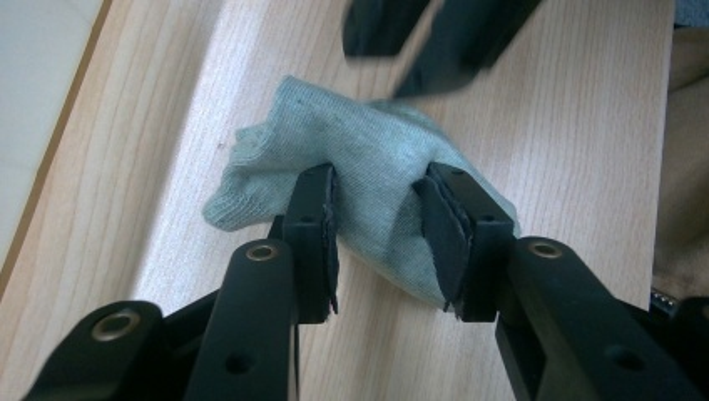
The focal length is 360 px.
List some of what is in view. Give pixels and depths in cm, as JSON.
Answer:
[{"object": "crumpled grey-green cloth", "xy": [360, 157], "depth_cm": 8.8}]

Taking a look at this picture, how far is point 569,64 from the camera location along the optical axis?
0.139 m

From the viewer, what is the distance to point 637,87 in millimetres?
138

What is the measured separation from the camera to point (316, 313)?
3.04 inches

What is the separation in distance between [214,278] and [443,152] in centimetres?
8.7

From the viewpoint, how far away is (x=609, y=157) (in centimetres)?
13.3

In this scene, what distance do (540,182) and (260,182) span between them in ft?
0.327

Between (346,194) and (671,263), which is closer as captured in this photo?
(346,194)

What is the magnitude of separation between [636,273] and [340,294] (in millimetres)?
104

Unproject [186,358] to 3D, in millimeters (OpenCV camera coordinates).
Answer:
(-29, 27, 62)

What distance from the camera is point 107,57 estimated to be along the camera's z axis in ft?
0.452

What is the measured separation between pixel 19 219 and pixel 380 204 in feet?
0.406

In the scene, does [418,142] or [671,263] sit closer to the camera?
[418,142]

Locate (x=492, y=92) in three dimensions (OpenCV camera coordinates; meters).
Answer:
(0.052, -0.041, 0.137)

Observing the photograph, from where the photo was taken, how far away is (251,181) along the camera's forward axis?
93mm

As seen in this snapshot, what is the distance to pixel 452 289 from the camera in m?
0.079

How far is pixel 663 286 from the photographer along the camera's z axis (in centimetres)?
17.6

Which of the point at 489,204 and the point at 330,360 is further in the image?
the point at 330,360
